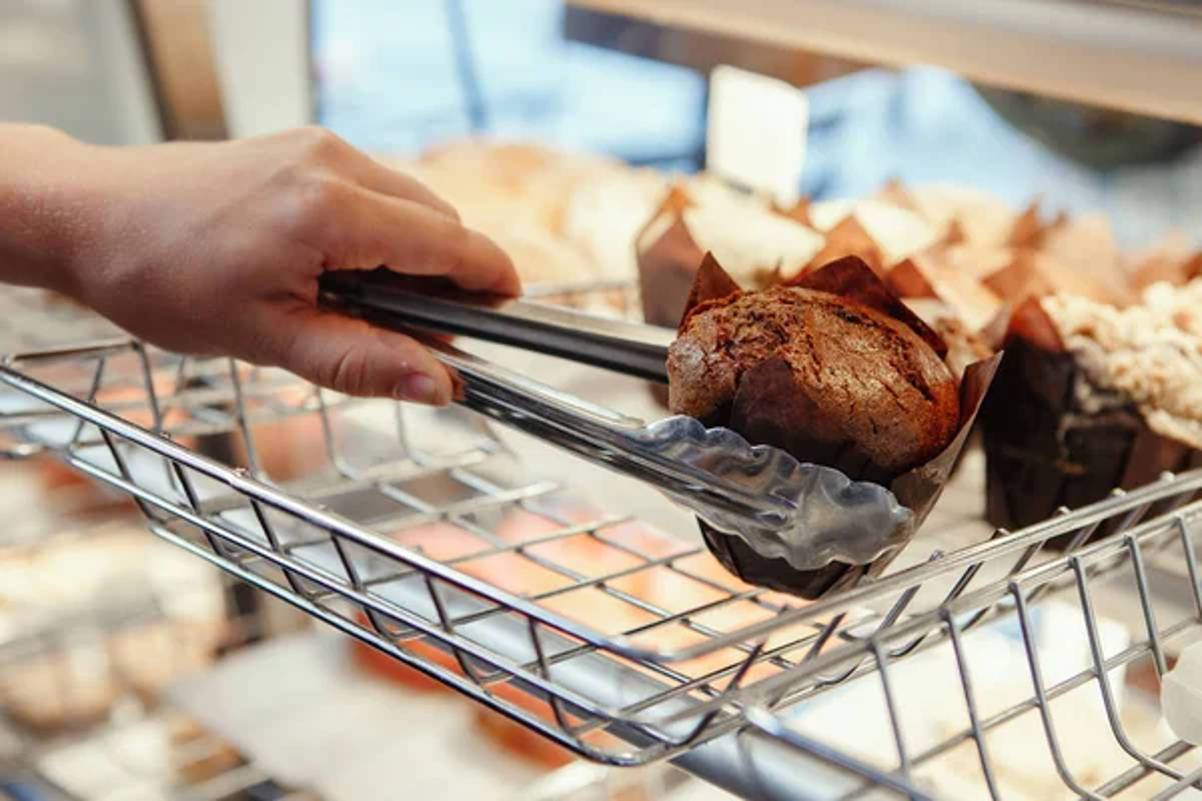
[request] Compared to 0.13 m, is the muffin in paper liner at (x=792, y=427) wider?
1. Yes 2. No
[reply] 2
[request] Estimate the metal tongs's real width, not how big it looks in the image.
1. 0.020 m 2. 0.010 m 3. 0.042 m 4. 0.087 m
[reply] 3
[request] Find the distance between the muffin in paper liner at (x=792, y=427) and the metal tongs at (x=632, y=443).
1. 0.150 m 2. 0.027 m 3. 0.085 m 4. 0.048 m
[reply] 4
